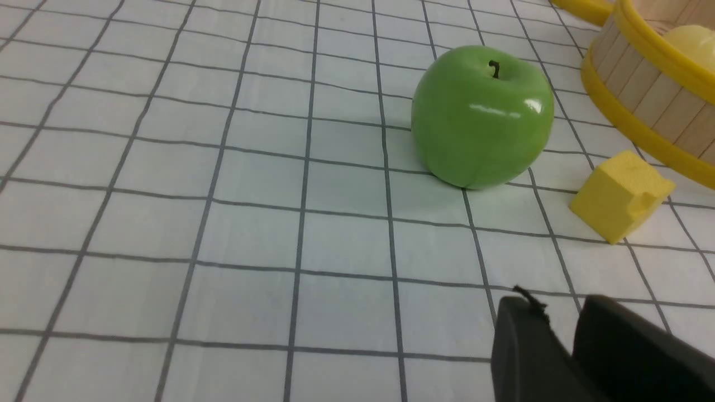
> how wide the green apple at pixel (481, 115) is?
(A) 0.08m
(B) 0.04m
(A)
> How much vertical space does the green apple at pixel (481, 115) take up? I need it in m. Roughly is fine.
0.07m
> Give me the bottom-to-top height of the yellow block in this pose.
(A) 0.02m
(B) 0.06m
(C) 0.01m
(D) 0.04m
(D)
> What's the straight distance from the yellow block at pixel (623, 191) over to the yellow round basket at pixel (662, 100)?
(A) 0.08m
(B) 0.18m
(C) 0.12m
(C)
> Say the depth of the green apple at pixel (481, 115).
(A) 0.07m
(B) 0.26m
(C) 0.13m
(B)
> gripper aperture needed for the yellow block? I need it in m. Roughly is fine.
0.05m
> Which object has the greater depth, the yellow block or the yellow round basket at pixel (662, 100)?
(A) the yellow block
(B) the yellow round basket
(B)
